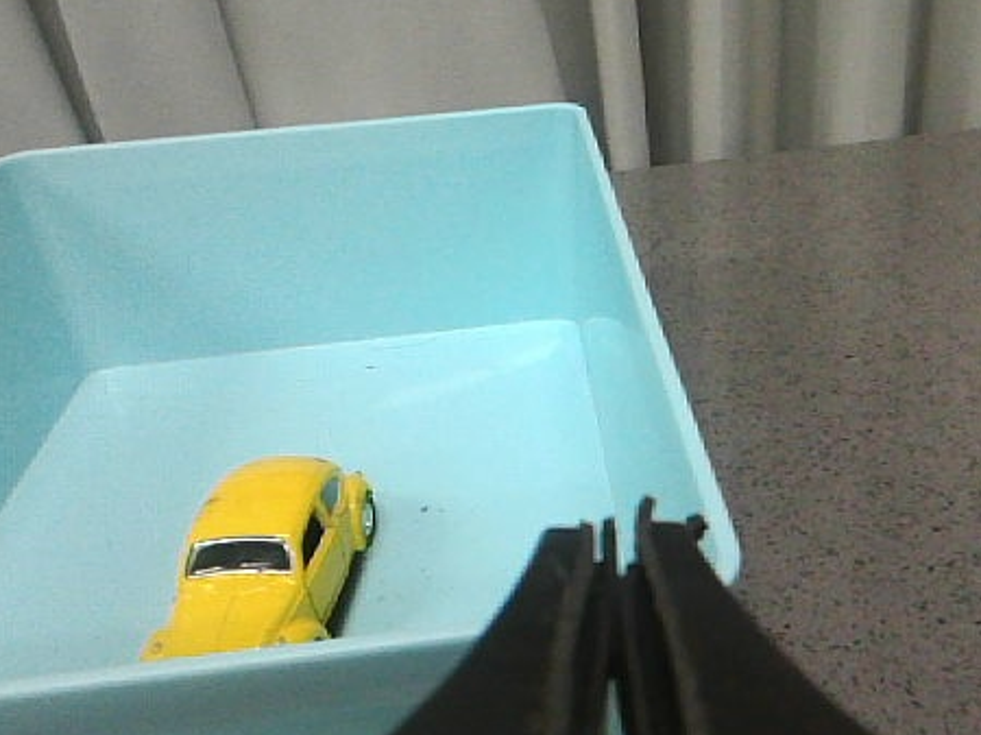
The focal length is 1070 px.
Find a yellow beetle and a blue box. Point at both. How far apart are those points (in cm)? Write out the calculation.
Yellow beetle: pixel (277, 535), depth ≈ 30.6 cm
Blue box: pixel (404, 297), depth ≈ 48.0 cm
Offset in the image plane ≈ 7.6 cm
Depth offset = 48.0 - 30.6 = 17.4 cm
Total distance = √(offset in the image plane² + depth offset²) = √(7.6² + 17.4²) = 19.0 cm
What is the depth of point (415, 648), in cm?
18.0
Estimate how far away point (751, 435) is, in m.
0.407
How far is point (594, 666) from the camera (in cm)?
10.0
